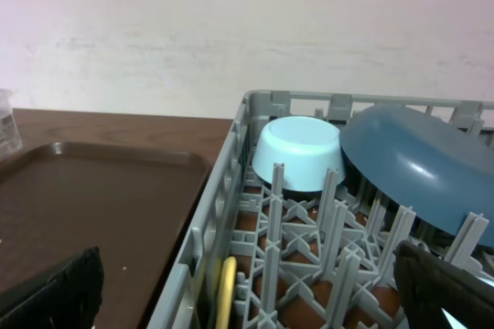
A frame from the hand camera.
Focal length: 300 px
From the fingertips, the distance to the white bowl at (298, 144) comes to 24.6 centimetres.
